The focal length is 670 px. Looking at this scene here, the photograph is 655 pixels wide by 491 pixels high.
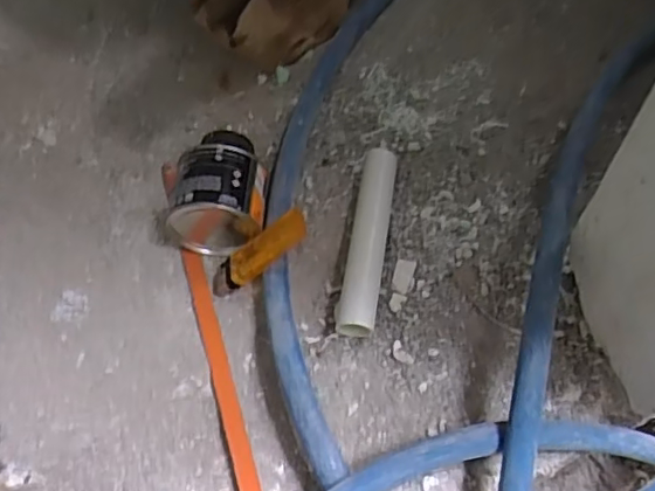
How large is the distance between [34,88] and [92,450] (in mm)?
328

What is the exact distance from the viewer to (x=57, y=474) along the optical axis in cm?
41.5

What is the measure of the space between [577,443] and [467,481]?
7.4cm

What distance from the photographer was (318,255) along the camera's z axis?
1.648 ft

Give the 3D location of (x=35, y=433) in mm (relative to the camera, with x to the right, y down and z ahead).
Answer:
(-181, 117, 426)

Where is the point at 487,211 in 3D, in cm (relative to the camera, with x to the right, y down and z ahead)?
(12.3, -2.7, 50.9)

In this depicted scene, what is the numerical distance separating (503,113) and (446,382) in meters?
0.247

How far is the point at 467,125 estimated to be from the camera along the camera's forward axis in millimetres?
559

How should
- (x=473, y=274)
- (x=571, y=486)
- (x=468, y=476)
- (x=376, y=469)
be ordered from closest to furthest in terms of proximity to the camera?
(x=376, y=469) < (x=468, y=476) < (x=473, y=274) < (x=571, y=486)

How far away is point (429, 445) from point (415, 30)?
15.54 inches

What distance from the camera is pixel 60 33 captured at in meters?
0.624

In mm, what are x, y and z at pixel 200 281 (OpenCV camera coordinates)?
(-91, 26, 487)

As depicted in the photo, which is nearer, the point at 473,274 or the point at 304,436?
the point at 304,436

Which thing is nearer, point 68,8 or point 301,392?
point 301,392

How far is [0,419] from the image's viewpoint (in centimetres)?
43.0

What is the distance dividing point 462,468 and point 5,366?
30.6 centimetres

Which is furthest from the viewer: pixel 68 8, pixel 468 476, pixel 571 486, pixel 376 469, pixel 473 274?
pixel 68 8

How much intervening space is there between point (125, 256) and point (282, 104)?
18.2cm

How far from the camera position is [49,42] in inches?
24.31

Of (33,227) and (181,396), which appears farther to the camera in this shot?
(33,227)

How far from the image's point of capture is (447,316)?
0.474 metres

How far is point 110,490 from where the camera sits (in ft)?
1.370

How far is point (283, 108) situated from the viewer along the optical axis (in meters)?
0.567
